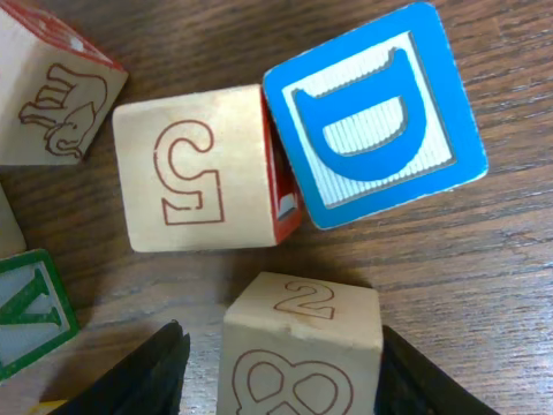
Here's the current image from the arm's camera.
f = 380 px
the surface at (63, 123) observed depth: 9.3 centimeters
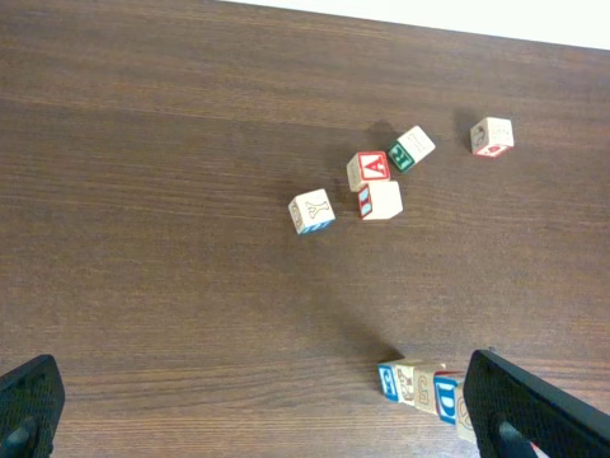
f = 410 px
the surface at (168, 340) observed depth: 34.7 centimeters
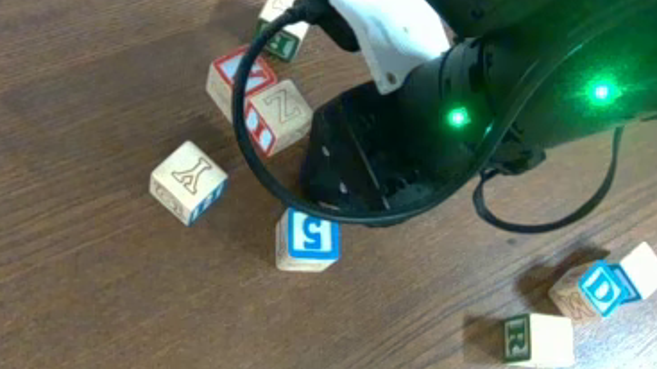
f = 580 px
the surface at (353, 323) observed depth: 35.0 centimeters
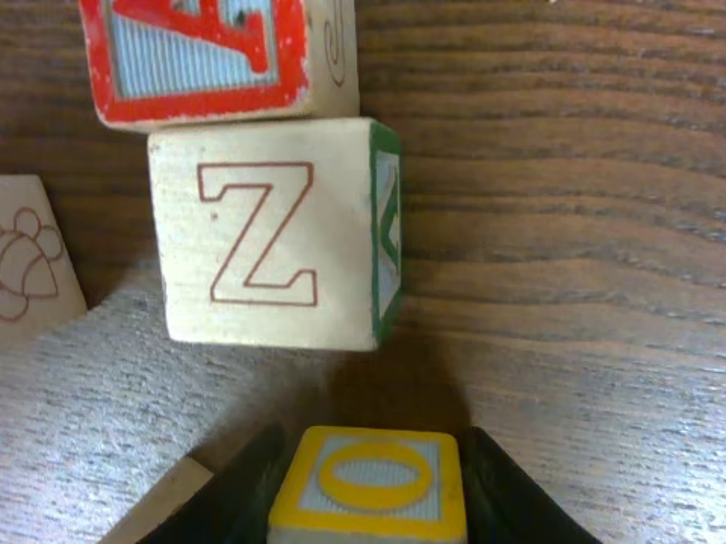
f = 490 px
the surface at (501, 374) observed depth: 9.3 centimeters
